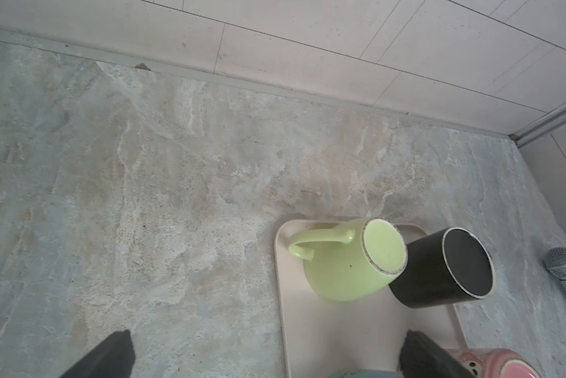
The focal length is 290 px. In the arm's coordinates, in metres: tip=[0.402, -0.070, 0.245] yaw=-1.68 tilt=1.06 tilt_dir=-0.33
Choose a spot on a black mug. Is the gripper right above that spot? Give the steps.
Black mug: at (449, 270)
Going straight down, the gripper lands at: (186, 358)
Error right in the picture ~ 0.273 m
Error up in the picture ~ 0.079 m
Picture right, in the arm's axes = (cos(yaw), sin(yaw)) = (cos(-1.68), sin(-1.68)) = (-0.109, -0.994)
Picture up, in the arm's axes = (-sin(yaw), cos(yaw)) = (0.994, -0.109)
Move = error right * picture right + error up * picture up = 0.273 * (-0.109, -0.994) + 0.079 * (0.994, -0.109) = (0.049, -0.280) m
Goal = tip + move = (0.402, -0.070) + (0.049, -0.280) = (0.451, -0.350) m
Length of the move = sqrt(0.049**2 + (-0.280)**2) = 0.284 m
Lined up (within 0.02 m)? 0.284 >= 0.02, so no
